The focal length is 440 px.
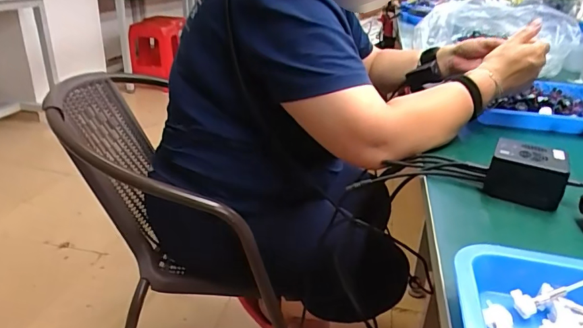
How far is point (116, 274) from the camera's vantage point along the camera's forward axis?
1.531 m

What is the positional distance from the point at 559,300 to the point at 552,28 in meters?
0.944

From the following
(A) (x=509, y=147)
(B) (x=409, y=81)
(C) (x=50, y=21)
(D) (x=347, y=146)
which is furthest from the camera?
(C) (x=50, y=21)

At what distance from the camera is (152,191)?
703 mm

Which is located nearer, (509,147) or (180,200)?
(509,147)

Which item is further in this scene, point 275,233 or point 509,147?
point 275,233

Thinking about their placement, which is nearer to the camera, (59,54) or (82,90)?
(82,90)

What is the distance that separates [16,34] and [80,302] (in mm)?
1698

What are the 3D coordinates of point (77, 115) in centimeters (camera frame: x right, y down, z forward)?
(-43.6, -10.0, 90.6)

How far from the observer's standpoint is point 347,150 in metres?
0.675

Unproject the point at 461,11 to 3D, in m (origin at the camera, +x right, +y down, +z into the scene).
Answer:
(0.438, -0.393, 1.125)

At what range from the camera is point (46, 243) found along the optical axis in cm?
166.7

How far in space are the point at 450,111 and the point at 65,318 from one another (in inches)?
56.00

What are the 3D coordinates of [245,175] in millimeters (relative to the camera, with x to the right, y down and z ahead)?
(-79, 19, 747)

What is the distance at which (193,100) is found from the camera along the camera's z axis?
2.454 feet

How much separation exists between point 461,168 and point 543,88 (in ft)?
1.583

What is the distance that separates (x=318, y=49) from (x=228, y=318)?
36.86 inches

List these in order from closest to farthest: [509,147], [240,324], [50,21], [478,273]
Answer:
[478,273] → [509,147] → [240,324] → [50,21]

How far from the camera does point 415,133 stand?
0.616m

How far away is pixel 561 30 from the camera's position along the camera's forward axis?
40.21 inches

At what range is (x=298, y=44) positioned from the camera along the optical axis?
57.0 cm

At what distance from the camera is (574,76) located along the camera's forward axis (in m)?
1.194

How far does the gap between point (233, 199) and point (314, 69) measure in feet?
1.009
